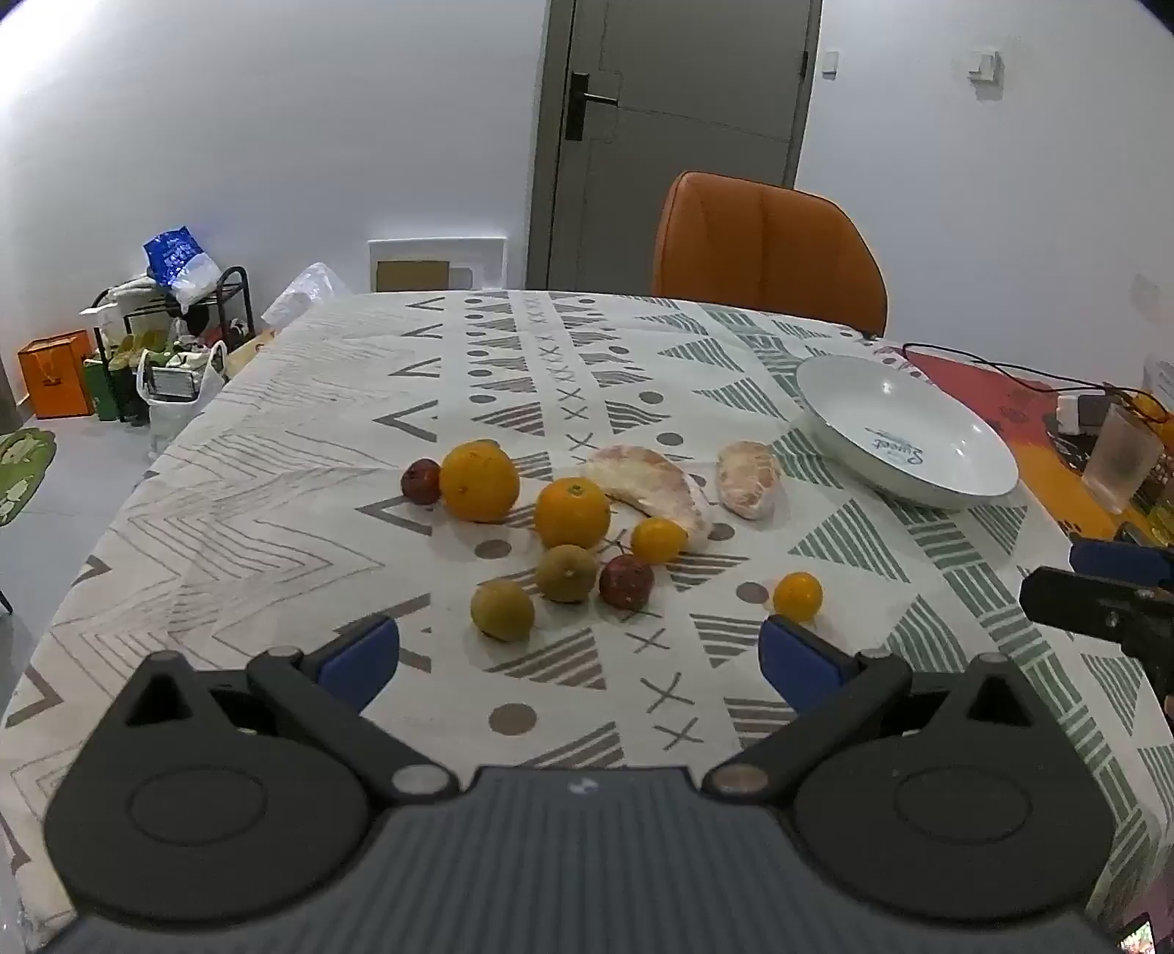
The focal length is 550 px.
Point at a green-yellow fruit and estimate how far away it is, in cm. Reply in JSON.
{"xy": [503, 610], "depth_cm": 22.2}
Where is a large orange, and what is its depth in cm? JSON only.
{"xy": [478, 475], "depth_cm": 27.1}
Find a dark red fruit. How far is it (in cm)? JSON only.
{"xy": [422, 478], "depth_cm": 28.9}
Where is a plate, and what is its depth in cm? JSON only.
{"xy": [915, 442], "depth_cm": 41.0}
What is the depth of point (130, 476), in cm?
131.7
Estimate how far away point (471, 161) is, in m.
1.474
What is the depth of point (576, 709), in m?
0.207
